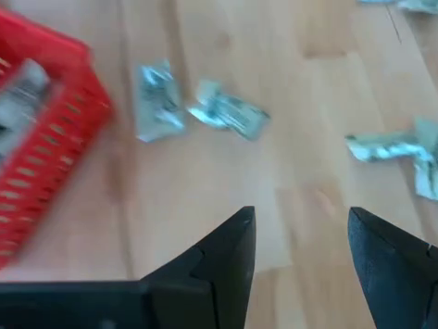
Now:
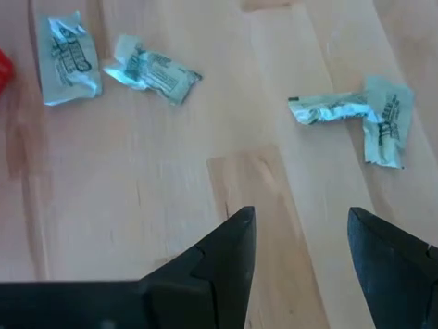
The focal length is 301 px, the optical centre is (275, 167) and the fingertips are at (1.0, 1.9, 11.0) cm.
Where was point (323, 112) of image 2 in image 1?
[380, 151]
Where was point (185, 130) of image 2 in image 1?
[256, 163]
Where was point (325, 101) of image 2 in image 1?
[381, 141]
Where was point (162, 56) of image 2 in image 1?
[236, 99]
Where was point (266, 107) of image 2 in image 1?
[326, 144]
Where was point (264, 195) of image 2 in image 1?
[324, 221]
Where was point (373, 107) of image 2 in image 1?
[424, 147]
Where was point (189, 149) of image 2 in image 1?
[259, 180]
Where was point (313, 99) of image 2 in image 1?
[369, 139]
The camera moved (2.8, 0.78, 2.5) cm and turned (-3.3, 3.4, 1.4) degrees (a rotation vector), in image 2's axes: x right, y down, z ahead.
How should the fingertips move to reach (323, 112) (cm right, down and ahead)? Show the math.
Same point in image 1: (380, 151)
Lens distortion: small
Corrected for the turn = (380, 151) rotated by (3.3, -3.4, -1.4) degrees = (360, 132)
Parallax in x = 360 - 323 = 37 px
Pixels from centre = 360 - 275 = 85 px
Depth = (focal length × move right - pixels from centre × move ahead) / parallax = (301 × 2.8 - 85 × 2.5) / 37 = (842.8 - 212.5) / 37 = 630.3 / 37 = 17.0 cm
Right of the camera = (x - centre x) × depth / focal length = (323 - 275) × 17.0 / 301 = 2.7 cm
Down from the camera = (y - centre y) × depth / focal length = (112 - 167) × 17.0 / 301 = -3.1 cm
Offset = (right, down, depth) - fingertips = (2.7, -3.1, 17.0) - (1.0, 1.9, 11.0) = (1.7, -5.0, 6.0) cm
Would the fingertips close on that exact spot? no
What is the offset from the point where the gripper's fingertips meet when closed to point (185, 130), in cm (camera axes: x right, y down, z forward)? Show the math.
Same point in image 1: (256, 163)
Lens distortion: small
Corrected for the turn = (256, 163) rotated by (3.3, -3.4, -1.4) degrees = (238, 146)
Parallax in x = 238 - 185 = 53 px
Pixels from centre = 238 - 275 = -37 px
Depth = (focal length × move right - pixels from centre × move ahead) / parallax = (301 × 2.8 - (-37) × 2.5) / 53 = (842.8 - (-92.5)) / 53 = 935.3 / 53 = 17.6 cm
Right of the camera = (x - centre x) × depth / focal length = (185 - 275) × 17.6 / 301 = -5.3 cm
Down from the camera = (y - centre y) × depth / focal length = (130 - 167) × 17.6 / 301 = -2.2 cm
Offset = (right, down, depth) - fingertips = (-5.3, -2.2, 17.6) - (1.0, 1.9, 11.0) = (-6.3, -4.1, 6.6) cm
Would the fingertips close on that exact spot? no
